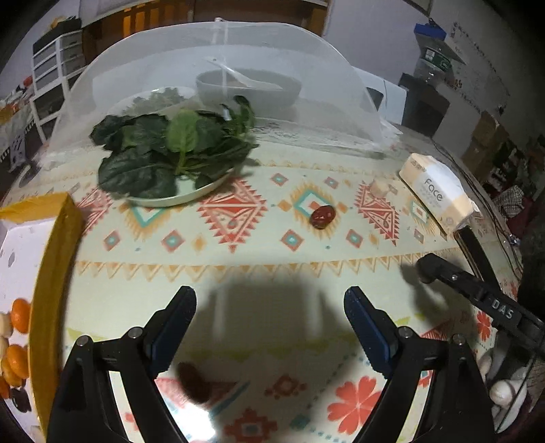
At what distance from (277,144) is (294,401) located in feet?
1.048

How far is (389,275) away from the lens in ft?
0.630

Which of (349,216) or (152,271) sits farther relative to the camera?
(349,216)

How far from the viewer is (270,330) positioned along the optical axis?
0.487 feet

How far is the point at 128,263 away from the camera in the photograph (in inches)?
6.25

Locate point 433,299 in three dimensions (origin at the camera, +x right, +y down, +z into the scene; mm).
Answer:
(189, 79, 179)

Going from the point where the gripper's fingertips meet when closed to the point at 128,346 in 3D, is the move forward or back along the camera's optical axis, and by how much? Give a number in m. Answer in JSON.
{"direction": "back", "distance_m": 0.072}

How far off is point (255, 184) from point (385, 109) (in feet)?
2.818

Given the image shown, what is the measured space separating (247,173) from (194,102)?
201mm

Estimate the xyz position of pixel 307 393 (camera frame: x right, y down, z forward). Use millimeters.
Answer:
(27, 121, 120)

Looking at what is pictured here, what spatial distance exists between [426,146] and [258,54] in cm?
56.0

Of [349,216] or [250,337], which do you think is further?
[349,216]

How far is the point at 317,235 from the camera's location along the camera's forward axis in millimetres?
209

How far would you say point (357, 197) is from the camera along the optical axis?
0.258m

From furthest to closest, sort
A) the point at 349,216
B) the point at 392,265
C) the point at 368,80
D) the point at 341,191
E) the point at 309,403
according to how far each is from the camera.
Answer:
the point at 368,80
the point at 341,191
the point at 349,216
the point at 392,265
the point at 309,403

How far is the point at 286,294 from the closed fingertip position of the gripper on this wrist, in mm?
43

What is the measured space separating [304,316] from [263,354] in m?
0.046

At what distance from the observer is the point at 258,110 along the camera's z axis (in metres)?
0.271

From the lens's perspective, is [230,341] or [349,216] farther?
[349,216]

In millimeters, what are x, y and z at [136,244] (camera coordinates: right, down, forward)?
(-129, 12, 172)

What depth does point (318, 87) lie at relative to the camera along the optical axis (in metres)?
0.281

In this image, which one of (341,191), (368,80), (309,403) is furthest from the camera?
(368,80)

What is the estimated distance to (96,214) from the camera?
18.2 centimetres

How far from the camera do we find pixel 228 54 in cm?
29.6

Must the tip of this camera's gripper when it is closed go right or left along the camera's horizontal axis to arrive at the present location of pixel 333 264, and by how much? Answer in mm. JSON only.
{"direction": "right", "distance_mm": 60}

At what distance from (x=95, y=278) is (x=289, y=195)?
0.225m

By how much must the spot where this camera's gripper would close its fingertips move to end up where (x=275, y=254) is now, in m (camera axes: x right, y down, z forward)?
(0.005, -0.014, 0.058)
